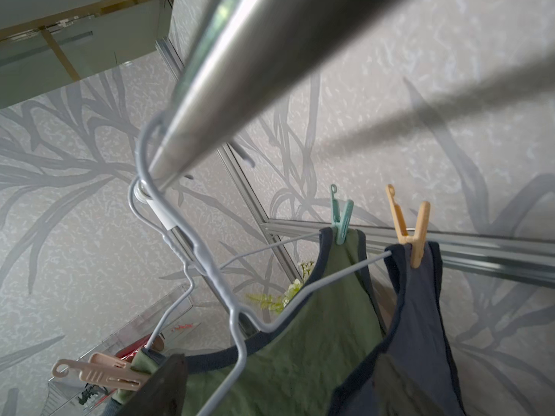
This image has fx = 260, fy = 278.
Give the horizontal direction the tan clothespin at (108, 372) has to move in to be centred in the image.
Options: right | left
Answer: right
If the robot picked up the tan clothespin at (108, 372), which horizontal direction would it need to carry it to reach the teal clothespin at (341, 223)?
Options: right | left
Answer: right
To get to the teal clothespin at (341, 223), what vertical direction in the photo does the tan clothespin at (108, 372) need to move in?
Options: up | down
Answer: up
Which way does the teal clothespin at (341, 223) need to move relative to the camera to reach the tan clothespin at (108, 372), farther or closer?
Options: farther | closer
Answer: closer
